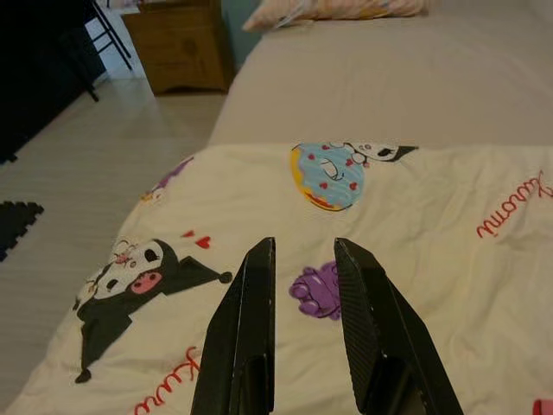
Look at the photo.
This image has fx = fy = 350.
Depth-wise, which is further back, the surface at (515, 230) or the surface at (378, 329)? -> surface at (515, 230)
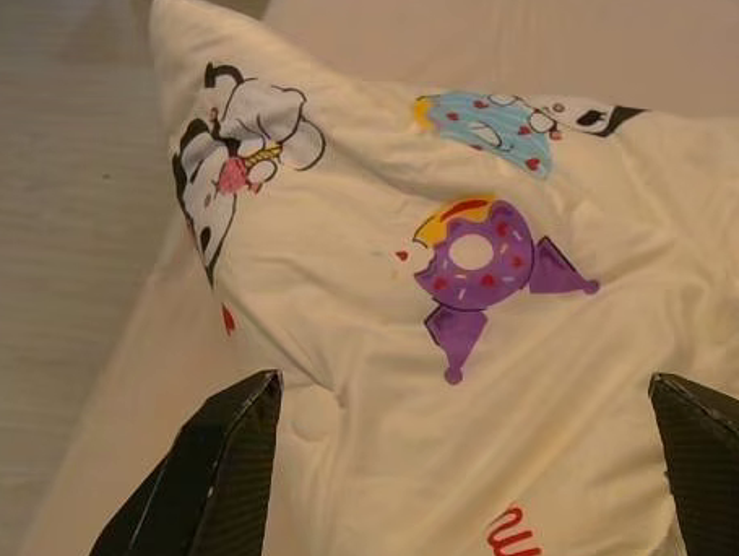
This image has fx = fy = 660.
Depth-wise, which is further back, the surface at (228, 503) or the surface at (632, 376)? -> surface at (632, 376)
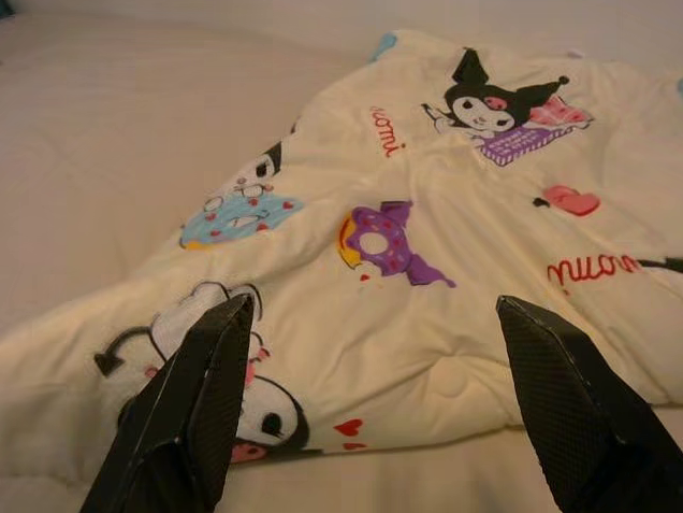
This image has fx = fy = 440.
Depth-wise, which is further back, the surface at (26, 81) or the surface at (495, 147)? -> surface at (26, 81)
